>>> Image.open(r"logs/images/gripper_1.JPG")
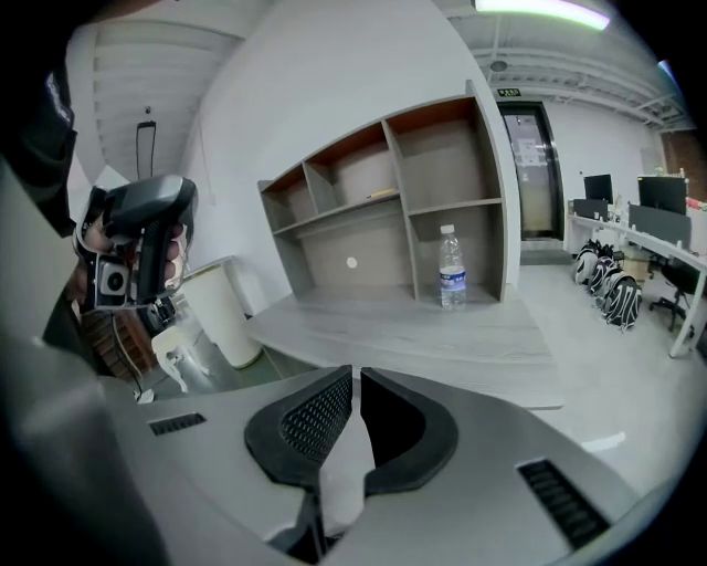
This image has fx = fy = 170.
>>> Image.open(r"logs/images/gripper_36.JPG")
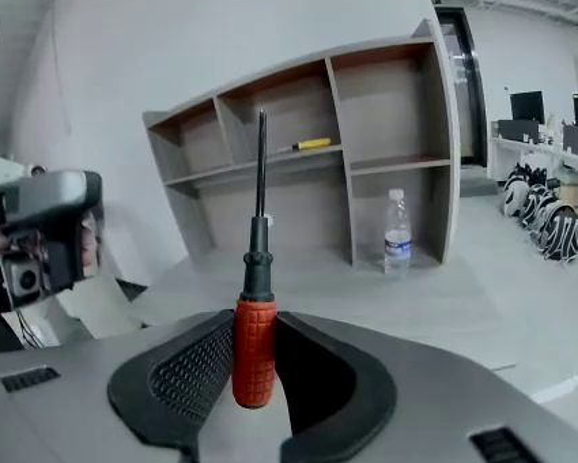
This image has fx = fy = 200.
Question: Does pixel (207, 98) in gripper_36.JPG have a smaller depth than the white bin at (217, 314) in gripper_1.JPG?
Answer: Yes.

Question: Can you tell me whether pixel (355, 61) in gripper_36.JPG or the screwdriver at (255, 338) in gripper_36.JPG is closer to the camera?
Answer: The screwdriver at (255, 338) in gripper_36.JPG.

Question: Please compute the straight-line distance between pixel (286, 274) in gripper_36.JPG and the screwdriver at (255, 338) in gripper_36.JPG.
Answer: 0.528 meters.

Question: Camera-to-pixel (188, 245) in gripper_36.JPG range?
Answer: 0.743 meters.

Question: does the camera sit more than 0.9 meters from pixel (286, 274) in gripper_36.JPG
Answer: No.

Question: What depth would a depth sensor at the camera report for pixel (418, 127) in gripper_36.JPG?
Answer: 0.493 meters.

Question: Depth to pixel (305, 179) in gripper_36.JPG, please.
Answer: 0.645 meters.

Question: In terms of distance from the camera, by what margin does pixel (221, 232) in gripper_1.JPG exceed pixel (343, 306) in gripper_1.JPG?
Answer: 0.667 meters.

